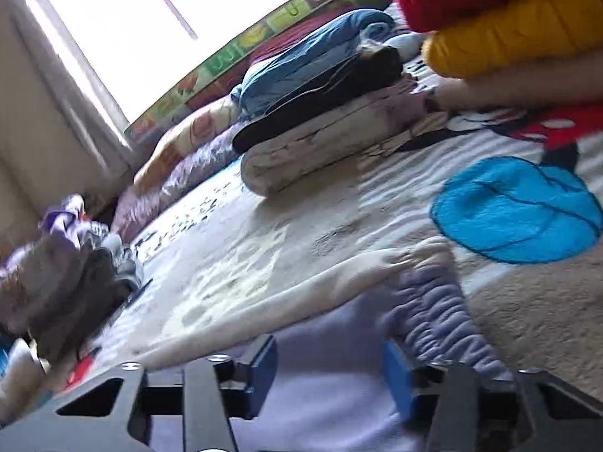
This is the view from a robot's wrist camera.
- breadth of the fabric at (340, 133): 6 centimeters
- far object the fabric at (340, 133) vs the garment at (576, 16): the fabric
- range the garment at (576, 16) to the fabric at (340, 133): 29 centimeters
